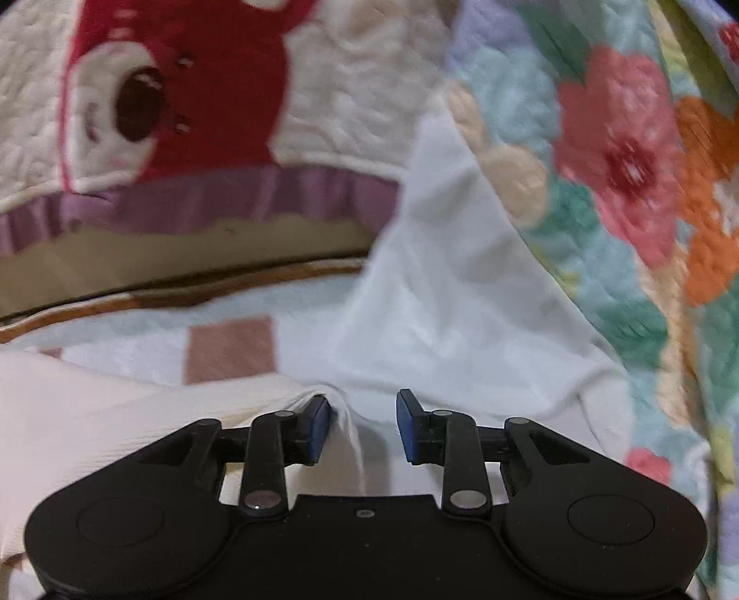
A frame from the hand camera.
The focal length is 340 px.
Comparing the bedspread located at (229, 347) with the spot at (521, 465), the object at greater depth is the bedspread located at (229, 347).
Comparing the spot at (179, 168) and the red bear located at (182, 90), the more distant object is the spot at (179, 168).
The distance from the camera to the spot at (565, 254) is 22 cm.
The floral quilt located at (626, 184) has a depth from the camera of 20 cm.
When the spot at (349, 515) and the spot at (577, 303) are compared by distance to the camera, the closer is the spot at (349, 515).
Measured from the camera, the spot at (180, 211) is 25 cm away.
